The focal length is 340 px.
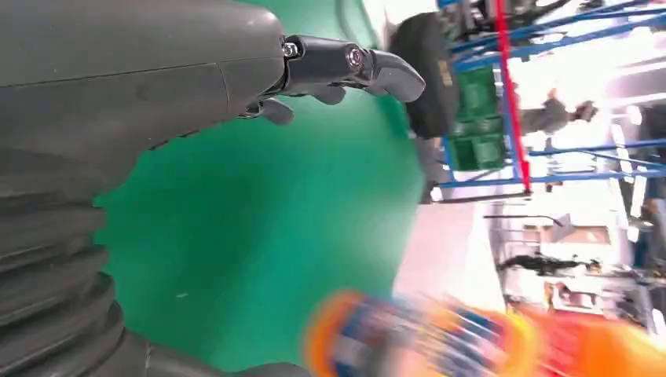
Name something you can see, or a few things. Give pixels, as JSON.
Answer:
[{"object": "bottle", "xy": [470, 338]}]

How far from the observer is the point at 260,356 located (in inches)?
16.12

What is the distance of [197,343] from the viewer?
337mm

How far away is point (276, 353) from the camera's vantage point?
433mm

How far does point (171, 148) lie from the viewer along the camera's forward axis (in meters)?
0.328

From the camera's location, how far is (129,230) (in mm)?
287

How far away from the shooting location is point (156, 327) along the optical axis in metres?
0.304
